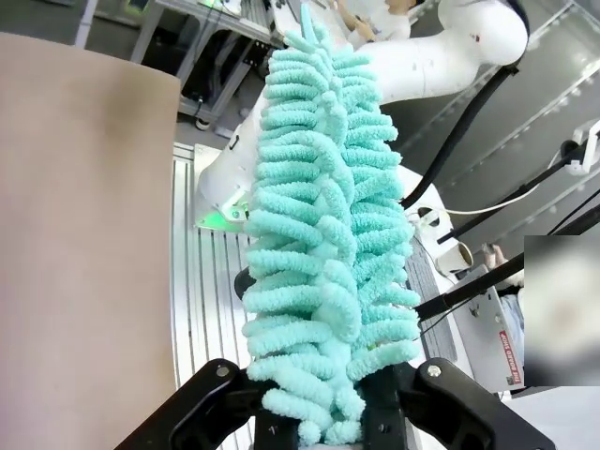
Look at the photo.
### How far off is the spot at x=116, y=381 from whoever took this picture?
35.1 cm

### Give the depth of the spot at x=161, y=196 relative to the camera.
54.9 cm

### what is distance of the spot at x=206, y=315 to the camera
58.5 cm

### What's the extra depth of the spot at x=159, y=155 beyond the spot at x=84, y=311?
22.8 cm

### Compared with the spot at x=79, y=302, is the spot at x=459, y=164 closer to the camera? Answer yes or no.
no

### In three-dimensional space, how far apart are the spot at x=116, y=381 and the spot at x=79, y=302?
11.4 cm

